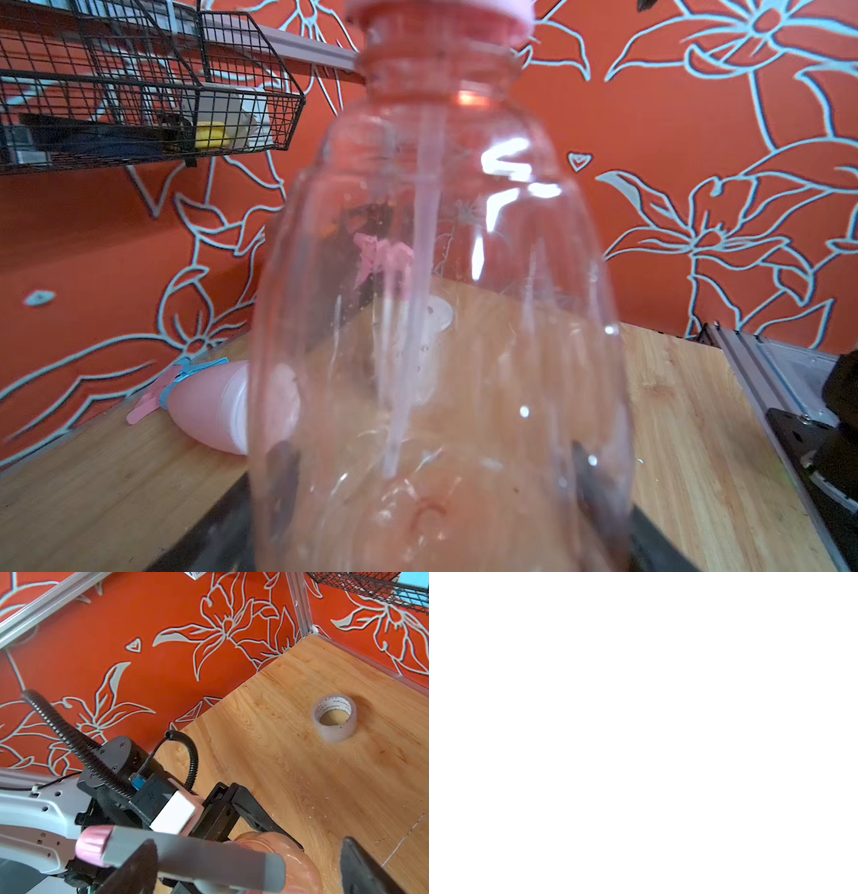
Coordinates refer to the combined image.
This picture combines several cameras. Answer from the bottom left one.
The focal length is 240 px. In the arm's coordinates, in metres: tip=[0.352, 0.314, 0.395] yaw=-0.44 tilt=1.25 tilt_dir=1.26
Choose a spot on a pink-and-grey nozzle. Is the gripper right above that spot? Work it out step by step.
Pink-and-grey nozzle: at (196, 864)
Spot straight below the gripper: (259, 859)
Error right in the picture ≈ -0.023 m
Error up in the picture ≈ -0.002 m
Picture right, in the arm's axes = (cos(yaw), sin(yaw)) = (cos(-0.44), sin(-0.44)) = (0.905, -0.426)
Picture up, in the arm's axes = (-sin(yaw), cos(yaw)) = (0.426, 0.905)
Move = error right × picture right + error up × picture up = -0.023 × (0.905, -0.426) + (-0.002) × (0.426, 0.905) = (-0.022, 0.008) m
New position = tip + move = (0.352, 0.314) + (-0.022, 0.008) = (0.330, 0.322) m
Distance to move = √((-0.022)² + 0.008²) = 0.023 m
Lined up (within 0.02 m)? 0.023 ≥ 0.02, so no
